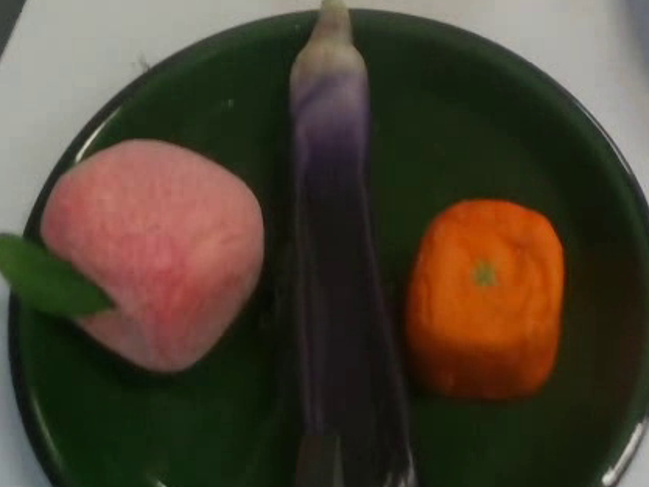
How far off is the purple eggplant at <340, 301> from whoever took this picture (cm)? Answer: 31.9
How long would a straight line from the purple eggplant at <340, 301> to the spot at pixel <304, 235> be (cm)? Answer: 2.8
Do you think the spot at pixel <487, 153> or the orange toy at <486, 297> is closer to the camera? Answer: orange toy at <486, 297>
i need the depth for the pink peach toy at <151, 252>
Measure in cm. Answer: 29.7
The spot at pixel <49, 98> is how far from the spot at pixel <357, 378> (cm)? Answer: 17.6
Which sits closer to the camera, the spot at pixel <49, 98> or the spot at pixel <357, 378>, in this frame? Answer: spot at pixel <357, 378>
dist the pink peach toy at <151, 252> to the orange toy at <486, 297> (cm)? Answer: 10.7
